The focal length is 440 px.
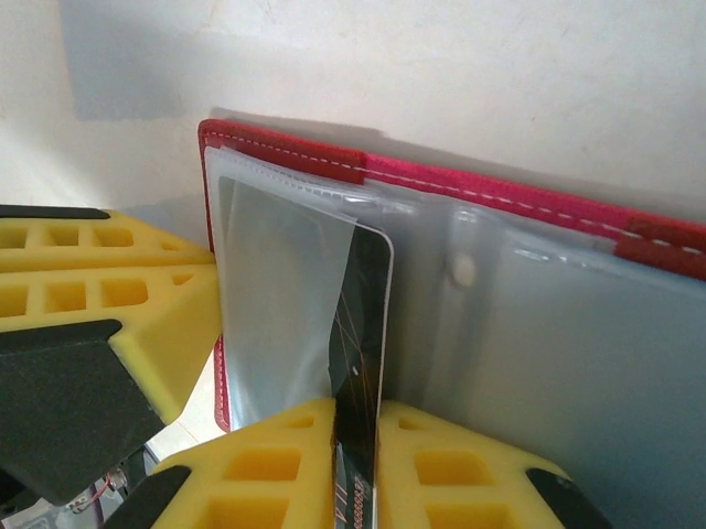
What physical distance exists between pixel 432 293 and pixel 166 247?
8.2 cm

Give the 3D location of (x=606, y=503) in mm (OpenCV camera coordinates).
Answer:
(41, 38, 68)

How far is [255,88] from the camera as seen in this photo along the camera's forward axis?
10.1 centimetres

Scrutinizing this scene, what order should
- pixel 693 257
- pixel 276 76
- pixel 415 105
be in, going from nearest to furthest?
pixel 693 257 → pixel 415 105 → pixel 276 76

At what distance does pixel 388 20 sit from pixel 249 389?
101 mm

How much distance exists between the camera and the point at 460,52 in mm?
67

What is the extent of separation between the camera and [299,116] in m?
0.09

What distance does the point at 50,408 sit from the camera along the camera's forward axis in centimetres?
9.2

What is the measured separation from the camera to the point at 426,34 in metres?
0.07

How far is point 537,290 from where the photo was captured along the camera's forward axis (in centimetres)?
6.7

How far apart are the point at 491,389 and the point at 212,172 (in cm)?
8.0

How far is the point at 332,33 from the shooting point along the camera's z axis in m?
0.08

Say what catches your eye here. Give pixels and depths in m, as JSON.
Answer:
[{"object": "black card", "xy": [368, 331], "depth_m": 0.078}]

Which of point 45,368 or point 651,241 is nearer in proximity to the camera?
point 651,241

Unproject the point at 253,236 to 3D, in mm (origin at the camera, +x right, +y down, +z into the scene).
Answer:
(-23, -7, 103)

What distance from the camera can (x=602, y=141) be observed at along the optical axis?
0.06 metres

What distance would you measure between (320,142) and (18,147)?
0.26 meters

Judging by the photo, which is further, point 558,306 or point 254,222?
point 254,222
